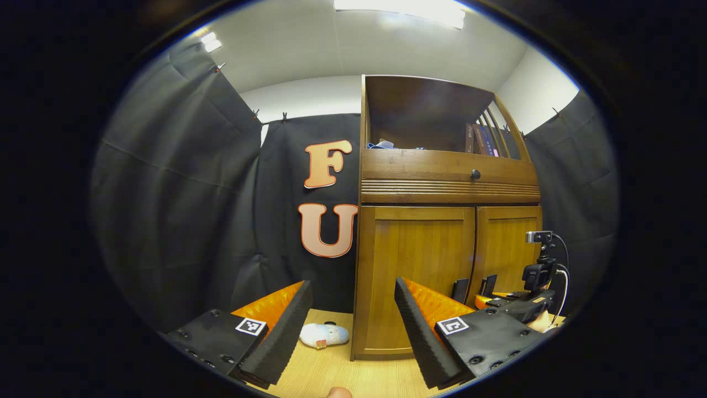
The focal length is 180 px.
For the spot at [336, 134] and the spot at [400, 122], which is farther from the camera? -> The spot at [336, 134] is the farther one.
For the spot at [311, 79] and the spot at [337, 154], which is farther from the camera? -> The spot at [311, 79] is the farther one.
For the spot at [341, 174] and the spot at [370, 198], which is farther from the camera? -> The spot at [341, 174] is the farther one.
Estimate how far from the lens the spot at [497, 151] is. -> It's 19.8 inches away.
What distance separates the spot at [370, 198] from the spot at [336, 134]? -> Roughly 29.5 inches.
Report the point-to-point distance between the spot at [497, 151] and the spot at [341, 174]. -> Best guess: 29.4 inches.
